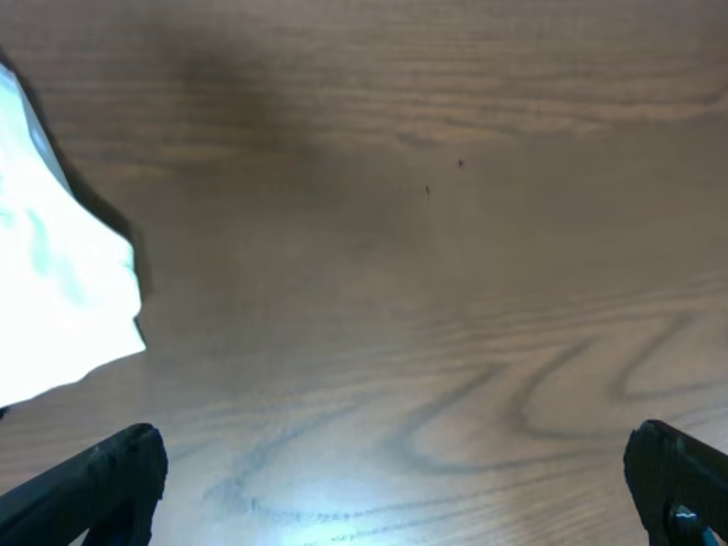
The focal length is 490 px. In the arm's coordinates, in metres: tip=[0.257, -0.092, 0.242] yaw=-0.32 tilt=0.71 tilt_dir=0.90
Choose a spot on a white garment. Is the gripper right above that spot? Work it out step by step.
White garment: pixel (25, 302)
Going straight down, the gripper lands at: (286, 392)
Offset right in the picture ≈ -0.141 m
Offset up in the picture ≈ 0.047 m
Picture right, in the arm's axes = (cos(yaw), sin(yaw)) = (cos(-0.32), sin(-0.32)) = (0.949, -0.315)
Picture up, in the arm's axes = (-sin(yaw), cos(yaw)) = (0.315, 0.949)
Move = offset right * picture right + offset up * picture up = -0.141 * (0.949, -0.315) + 0.047 * (0.315, 0.949) = (-0.119, 0.089) m
Target = tip + move = (0.257, -0.092) + (-0.119, 0.089) = (0.138, -0.003) m
Length of the move = sqrt((-0.119)^2 + 0.089^2) = 0.149 m
Lined up (within 0.02 m)? 0.149 >= 0.02, so no
